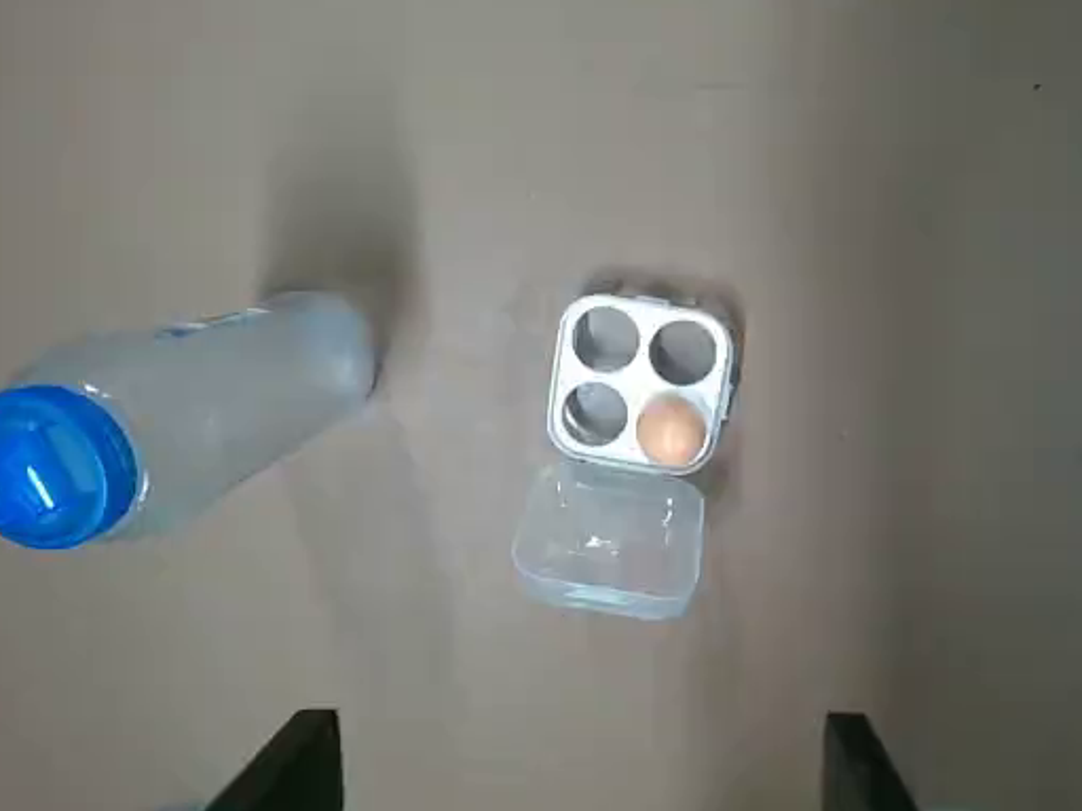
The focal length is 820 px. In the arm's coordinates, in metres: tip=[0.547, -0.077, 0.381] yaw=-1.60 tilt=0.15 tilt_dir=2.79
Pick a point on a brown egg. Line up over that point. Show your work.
Brown egg: pixel (673, 431)
Spot straight below the gripper: (655, 387)
Error right in the picture ≈ 0.012 m
Error up in the picture ≈ -0.022 m
Picture right, in the arm's axes = (cos(yaw), sin(yaw)) = (cos(-1.60), sin(-1.60)) = (-0.029, -1.000)
Picture up, in the arm's axes = (-sin(yaw), cos(yaw)) = (1.000, -0.029)
Move = error right × picture right + error up × picture up = 0.012 × (-0.029, -1.000) + (-0.022) × (1.000, -0.029) = (-0.022, -0.011) m
New position = tip + move = (0.547, -0.077) + (-0.022, -0.011) = (0.525, -0.088) m
Length of the move = √((-0.022)² + (-0.011)²) = 0.025 m
Lined up to begin with (within 0.02 m)? 0.025 ≥ 0.02, so no
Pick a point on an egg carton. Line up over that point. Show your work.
Egg carton: pixel (630, 351)
Spot straight below the gripper: (655, 387)
Error right in the picture ≈ -0.016 m
Error up in the picture ≈ 0.020 m
Picture right, in the arm's axes = (cos(yaw), sin(yaw)) = (cos(-1.60), sin(-1.60)) = (-0.029, -1.000)
Picture up, in the arm's axes = (-sin(yaw), cos(yaw)) = (1.000, -0.029)
Move = error right × picture right + error up × picture up = -0.016 × (-0.029, -1.000) + 0.020 × (1.000, -0.029) = (0.020, 0.015) m
New position = tip + move = (0.547, -0.077) + (0.020, 0.015) = (0.567, -0.062) m
Length of the move = √(0.020² + 0.015²) = 0.025 m
Lined up to begin with (within 0.02 m)? 0.025 ≥ 0.02, so no
